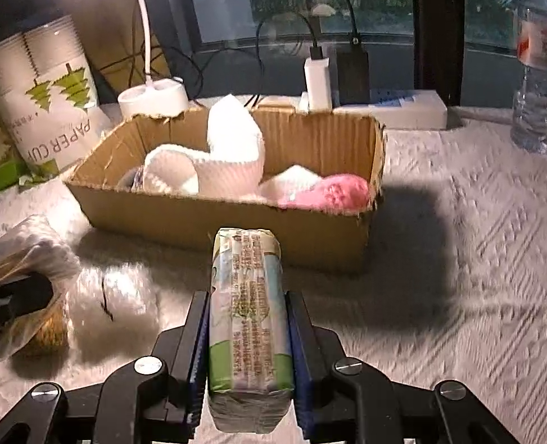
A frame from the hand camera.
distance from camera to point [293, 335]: 10 cm.
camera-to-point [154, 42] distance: 49 cm.
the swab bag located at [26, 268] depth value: 13 cm.
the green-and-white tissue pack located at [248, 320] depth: 10 cm.
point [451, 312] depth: 21 cm.
